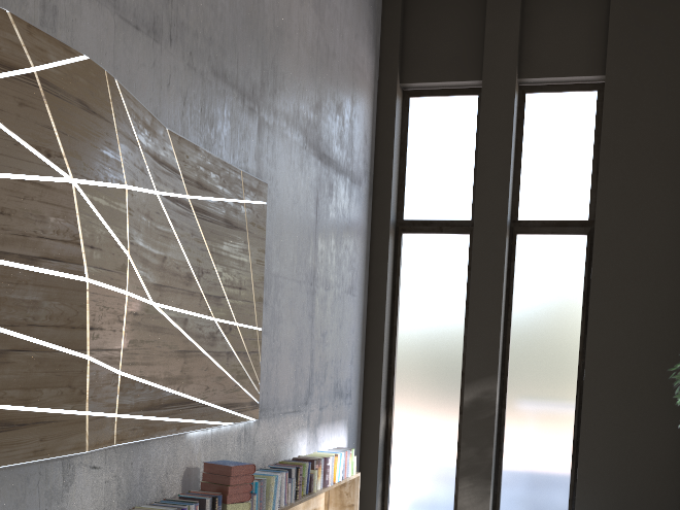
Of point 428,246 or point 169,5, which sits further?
point 428,246

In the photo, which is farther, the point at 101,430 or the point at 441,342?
the point at 441,342

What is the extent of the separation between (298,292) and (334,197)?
44.5 inches

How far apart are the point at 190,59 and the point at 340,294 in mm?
3127

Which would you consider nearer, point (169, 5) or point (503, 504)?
point (169, 5)

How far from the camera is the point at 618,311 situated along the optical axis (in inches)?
311

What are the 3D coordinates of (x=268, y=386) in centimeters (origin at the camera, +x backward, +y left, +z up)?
(-605, 48, -88)

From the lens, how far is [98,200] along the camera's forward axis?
136 inches

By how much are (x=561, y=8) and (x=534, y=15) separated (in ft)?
0.76

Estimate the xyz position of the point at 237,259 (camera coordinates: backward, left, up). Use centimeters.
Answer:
(-547, 61, -3)

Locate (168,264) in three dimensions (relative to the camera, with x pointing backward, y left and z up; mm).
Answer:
(-4469, 837, -48)

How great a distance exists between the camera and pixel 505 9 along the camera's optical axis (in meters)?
8.48

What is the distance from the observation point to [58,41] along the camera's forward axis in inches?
131

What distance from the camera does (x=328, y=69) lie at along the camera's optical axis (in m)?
7.26

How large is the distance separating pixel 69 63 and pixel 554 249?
5883 mm

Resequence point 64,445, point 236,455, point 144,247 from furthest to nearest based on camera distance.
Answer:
point 236,455
point 144,247
point 64,445

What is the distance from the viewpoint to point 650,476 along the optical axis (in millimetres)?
7655

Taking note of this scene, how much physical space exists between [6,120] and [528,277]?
6184 mm

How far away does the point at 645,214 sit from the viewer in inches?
312

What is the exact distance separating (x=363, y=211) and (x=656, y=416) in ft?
10.3

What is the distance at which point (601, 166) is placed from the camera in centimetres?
809

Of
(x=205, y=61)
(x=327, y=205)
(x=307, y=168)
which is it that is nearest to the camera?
(x=205, y=61)

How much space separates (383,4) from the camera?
8.79 metres
